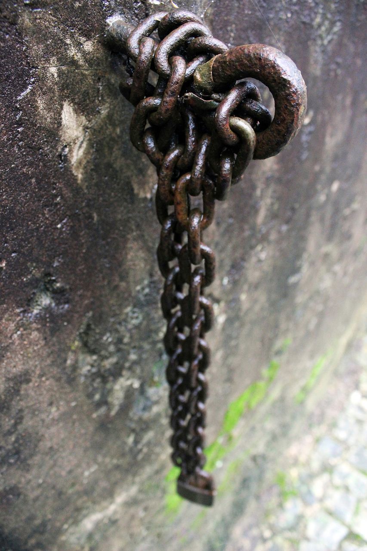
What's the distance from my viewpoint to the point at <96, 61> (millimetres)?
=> 647
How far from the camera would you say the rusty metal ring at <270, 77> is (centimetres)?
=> 50.4
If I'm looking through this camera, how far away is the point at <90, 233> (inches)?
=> 29.6
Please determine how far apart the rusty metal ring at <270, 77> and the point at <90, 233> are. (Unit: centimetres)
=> 35.2
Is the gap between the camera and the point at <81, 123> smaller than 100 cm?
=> yes
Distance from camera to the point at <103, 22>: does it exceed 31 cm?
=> yes
